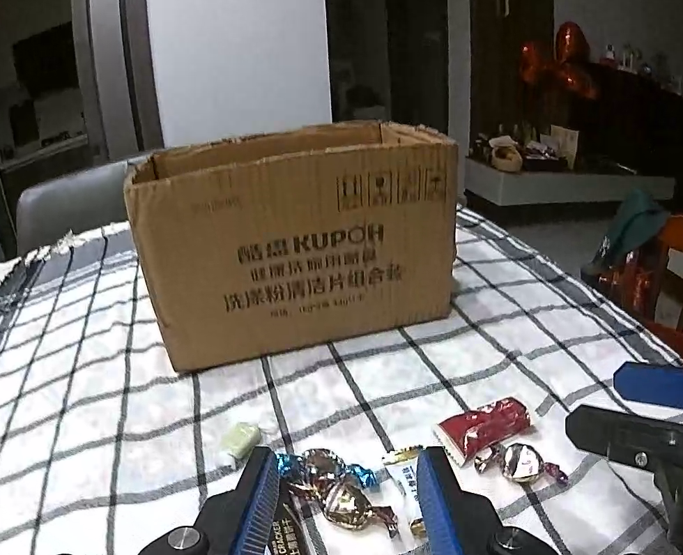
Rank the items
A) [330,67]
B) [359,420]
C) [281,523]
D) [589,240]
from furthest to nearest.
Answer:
[589,240] > [330,67] > [359,420] > [281,523]

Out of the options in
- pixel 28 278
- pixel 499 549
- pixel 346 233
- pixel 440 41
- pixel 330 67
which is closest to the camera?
pixel 499 549

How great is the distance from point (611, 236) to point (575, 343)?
0.324m

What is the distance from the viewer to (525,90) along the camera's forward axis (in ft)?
7.869

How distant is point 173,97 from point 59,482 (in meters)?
1.351

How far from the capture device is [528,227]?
2.474 meters

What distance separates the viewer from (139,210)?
248 mm

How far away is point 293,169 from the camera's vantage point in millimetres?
266

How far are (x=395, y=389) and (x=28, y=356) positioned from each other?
369 mm

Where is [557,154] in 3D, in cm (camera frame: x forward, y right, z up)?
(238.8, 134.1, 82.4)

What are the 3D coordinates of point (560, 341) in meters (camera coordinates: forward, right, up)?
(0.325, 0.185, -0.049)

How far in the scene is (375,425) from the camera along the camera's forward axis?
10.22 inches

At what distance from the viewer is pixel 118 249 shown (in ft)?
1.898

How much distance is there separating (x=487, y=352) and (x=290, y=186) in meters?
0.193

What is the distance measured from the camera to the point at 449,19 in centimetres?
239.3

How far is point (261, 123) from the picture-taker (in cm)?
141.9

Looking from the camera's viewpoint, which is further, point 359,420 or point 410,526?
point 359,420

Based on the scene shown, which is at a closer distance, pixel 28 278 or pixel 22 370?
pixel 22 370

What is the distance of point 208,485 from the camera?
0.726 ft

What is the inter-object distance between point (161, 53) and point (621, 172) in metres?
2.845

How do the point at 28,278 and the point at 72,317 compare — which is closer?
the point at 72,317

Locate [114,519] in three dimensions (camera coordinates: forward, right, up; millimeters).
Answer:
(197, -137, -136)

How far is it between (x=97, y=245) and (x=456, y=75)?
99.87 inches
